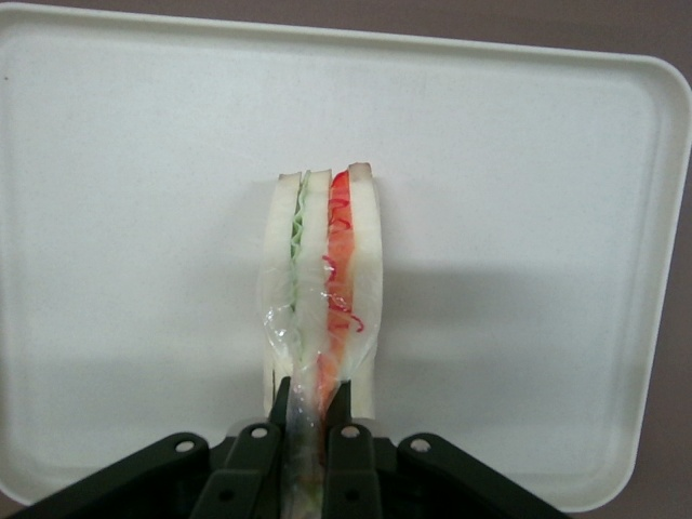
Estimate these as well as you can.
[request] Out of point (587, 200) and point (329, 226), which is closer in?
[reply] Point (329, 226)
[request] please estimate depth for point (489, 190)
(Unit: inches) A rough figure will do.
[reply] Roughly 9 inches
[request] Quick sanity check: point (496, 420) more than 20 inches out from the camera? (Y/N)
[reply] N
[request] Taking depth into account, what's the distance between point (201, 16) and point (329, 226) (inches)? A rough figure will do.
[reply] Roughly 5 inches
[request] Distance of point (201, 16) from the lens (inches)? A rough figure will do.
[reply] Roughly 8 inches
[request] I'm checking: point (185, 424) further than 14 inches from the camera? (Y/N)
[reply] N
[request] Give the depth of point (596, 218) relative to the camera. (Unit: inches) A rough figure will do.
[reply] Roughly 9 inches
